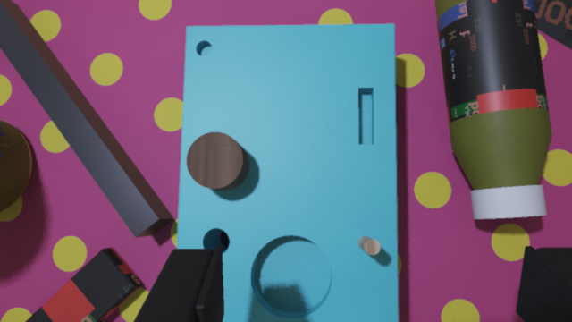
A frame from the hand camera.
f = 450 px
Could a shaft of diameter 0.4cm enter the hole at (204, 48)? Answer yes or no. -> yes
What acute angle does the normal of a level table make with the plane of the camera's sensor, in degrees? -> 82
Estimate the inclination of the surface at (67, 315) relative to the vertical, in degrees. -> 90
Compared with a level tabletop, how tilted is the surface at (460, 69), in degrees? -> 57
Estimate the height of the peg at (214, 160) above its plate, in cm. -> 1.9
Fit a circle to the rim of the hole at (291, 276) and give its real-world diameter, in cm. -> 3.5
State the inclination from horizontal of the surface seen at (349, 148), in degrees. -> 0
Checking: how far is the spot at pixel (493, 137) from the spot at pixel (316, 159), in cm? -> 7.6
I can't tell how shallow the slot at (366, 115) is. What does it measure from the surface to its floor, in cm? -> 0.8
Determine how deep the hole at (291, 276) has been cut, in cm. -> 1.2
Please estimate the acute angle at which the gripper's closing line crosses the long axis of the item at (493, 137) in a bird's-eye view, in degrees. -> 86
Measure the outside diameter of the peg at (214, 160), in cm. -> 2.3
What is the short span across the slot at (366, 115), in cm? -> 0.7
